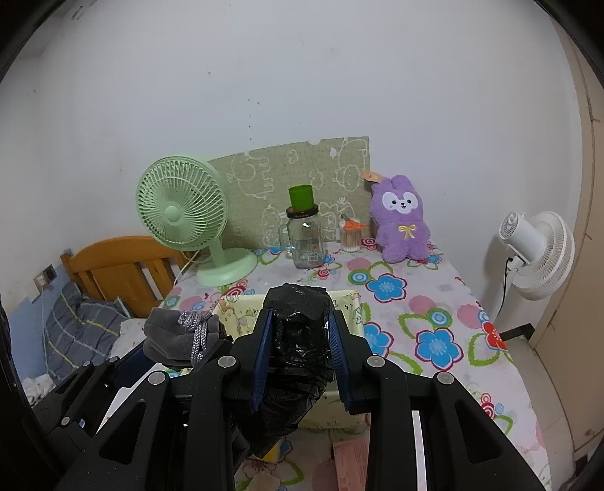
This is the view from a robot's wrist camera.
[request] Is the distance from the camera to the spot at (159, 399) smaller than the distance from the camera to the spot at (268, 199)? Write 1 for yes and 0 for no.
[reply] 1
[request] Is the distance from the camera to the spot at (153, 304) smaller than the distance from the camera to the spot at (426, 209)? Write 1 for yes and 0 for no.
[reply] 0
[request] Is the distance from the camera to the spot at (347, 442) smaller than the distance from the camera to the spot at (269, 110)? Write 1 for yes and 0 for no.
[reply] 1
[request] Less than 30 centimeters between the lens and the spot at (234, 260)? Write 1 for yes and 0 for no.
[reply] 0
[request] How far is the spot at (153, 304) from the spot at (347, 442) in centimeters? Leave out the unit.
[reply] 92
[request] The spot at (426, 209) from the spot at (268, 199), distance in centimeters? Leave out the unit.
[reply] 45
